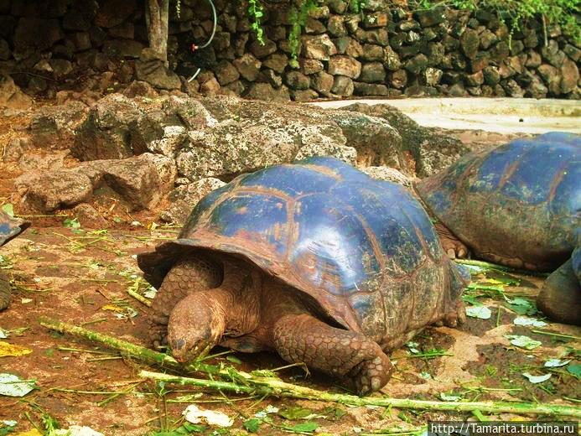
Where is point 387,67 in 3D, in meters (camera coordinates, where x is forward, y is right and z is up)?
(12.29, 1.49, 2.31)

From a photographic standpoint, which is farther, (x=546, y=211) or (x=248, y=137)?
(x=248, y=137)

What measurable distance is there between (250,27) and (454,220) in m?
6.52

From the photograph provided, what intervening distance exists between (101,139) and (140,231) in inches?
50.8

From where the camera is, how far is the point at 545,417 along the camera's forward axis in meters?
2.60

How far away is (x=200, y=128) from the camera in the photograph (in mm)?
5770

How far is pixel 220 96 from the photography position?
6.50 metres

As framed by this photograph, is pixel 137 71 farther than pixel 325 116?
Yes

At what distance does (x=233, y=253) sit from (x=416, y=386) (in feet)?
2.68

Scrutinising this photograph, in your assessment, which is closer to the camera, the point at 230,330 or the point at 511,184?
the point at 230,330

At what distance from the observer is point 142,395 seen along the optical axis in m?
2.63

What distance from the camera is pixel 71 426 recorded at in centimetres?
239

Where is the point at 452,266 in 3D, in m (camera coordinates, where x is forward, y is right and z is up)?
(3.51, 0.71, -0.21)

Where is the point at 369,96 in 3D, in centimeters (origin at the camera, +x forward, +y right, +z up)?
(1208, 119, 183)

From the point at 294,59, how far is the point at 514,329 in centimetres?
792

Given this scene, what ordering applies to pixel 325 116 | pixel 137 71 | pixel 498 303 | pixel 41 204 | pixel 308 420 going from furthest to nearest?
pixel 137 71
pixel 325 116
pixel 41 204
pixel 498 303
pixel 308 420

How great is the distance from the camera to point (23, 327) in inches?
126

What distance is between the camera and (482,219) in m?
4.66

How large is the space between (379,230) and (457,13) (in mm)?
10875

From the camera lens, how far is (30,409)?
2.47 m

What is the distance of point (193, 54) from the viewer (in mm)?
10117

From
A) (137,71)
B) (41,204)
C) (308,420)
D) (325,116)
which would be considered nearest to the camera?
(308,420)

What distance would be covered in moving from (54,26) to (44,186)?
14.9 ft
